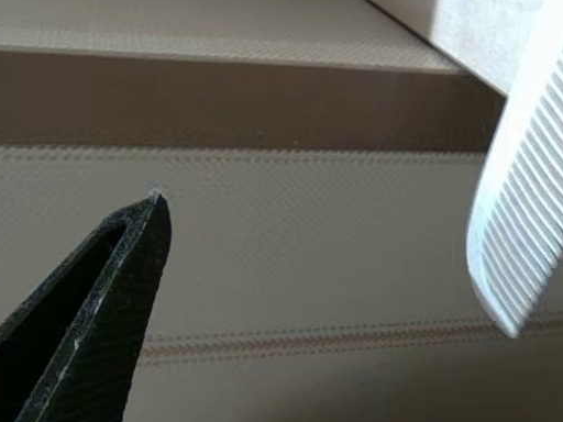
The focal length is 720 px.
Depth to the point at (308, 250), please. 381 mm
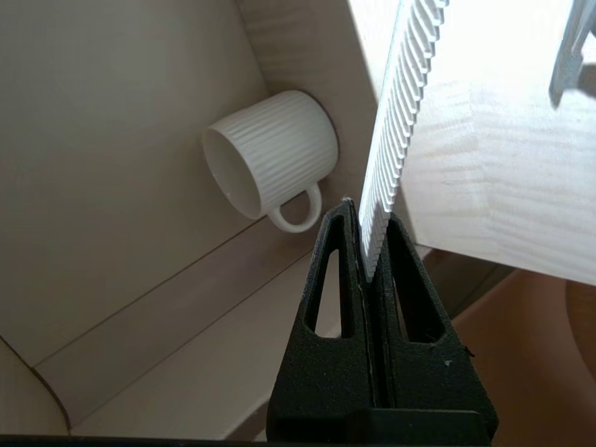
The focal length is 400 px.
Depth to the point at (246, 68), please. 407 mm
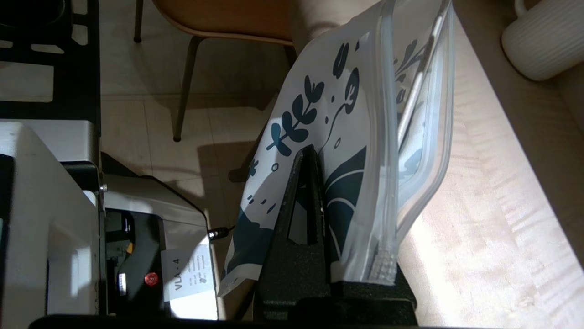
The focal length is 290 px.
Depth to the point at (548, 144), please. 359 mm
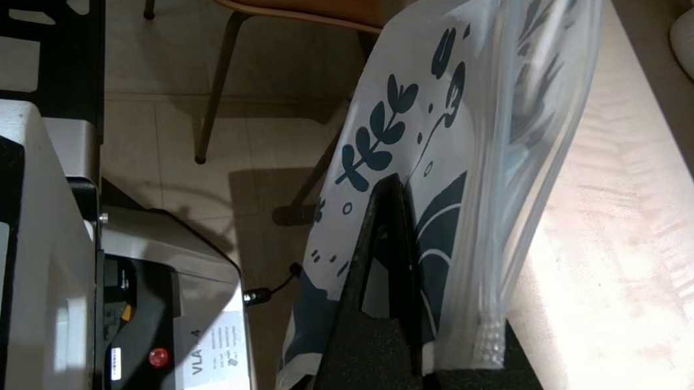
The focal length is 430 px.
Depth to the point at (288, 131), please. 1151 mm
